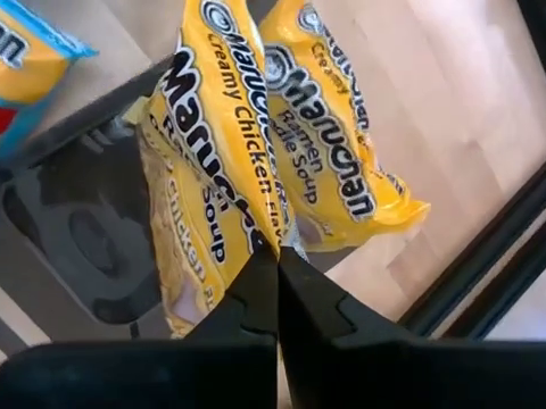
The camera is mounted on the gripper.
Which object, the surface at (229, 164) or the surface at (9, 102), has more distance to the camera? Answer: surface at (9, 102)
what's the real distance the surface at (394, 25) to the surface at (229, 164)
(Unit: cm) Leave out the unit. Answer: 25.0
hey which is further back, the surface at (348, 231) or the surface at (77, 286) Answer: surface at (77, 286)
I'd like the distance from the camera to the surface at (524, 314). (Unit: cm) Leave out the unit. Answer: 41.1
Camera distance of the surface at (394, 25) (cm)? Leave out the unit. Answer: 29.3
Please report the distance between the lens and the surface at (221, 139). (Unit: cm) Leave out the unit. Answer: 10.8
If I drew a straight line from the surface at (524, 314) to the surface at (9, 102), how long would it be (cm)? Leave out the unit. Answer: 49.3
